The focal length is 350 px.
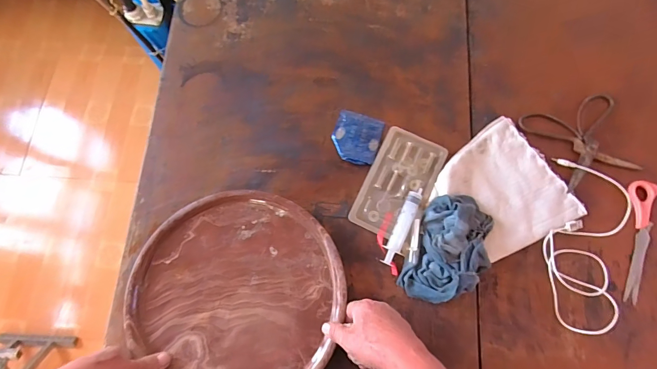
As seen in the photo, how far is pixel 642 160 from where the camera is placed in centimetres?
58.9

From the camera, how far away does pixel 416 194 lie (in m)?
0.54

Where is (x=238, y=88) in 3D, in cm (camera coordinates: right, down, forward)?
(-15.7, -16.6, 61.5)

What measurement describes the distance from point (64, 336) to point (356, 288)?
1305 mm

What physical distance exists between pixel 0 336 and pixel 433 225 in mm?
1543

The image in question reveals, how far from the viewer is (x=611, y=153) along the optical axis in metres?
0.58

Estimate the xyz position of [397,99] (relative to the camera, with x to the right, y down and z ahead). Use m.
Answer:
(0.120, -0.149, 0.621)

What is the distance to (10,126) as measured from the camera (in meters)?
1.61

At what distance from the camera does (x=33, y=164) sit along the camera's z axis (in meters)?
1.49

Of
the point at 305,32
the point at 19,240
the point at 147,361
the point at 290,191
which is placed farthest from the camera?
the point at 19,240

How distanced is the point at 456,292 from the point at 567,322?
18.4 centimetres

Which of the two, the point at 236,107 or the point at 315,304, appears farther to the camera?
the point at 236,107

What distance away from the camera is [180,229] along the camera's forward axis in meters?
0.53

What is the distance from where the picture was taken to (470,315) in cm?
52.1

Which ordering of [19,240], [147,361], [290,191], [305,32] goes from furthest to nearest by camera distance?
[19,240] > [305,32] > [290,191] > [147,361]

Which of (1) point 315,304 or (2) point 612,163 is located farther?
(2) point 612,163

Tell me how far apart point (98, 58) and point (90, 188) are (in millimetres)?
621

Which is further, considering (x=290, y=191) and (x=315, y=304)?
(x=290, y=191)

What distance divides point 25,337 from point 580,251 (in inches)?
66.71

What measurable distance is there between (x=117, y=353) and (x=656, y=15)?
1.01 m

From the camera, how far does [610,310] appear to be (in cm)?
51.1

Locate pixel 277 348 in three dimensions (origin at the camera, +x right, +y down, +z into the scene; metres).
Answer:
(-0.070, 0.227, 0.491)

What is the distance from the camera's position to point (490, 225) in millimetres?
535
